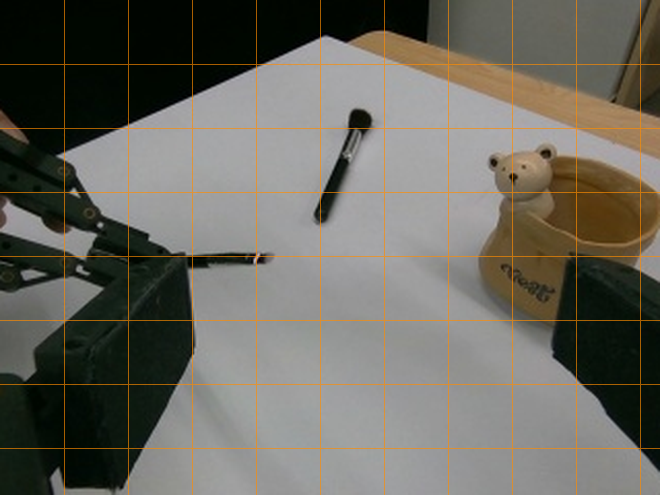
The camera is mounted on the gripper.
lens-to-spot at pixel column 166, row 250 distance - 0.229 m
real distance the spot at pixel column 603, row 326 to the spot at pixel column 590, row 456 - 0.181 m
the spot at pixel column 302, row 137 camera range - 0.455 m
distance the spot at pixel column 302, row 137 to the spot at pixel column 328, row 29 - 1.217 m
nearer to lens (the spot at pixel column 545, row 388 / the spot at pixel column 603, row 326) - the spot at pixel column 603, row 326
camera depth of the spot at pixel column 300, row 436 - 0.245 m
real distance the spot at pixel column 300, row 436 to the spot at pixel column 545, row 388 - 0.138 m
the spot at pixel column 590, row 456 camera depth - 0.220 m
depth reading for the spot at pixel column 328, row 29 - 1.502 m
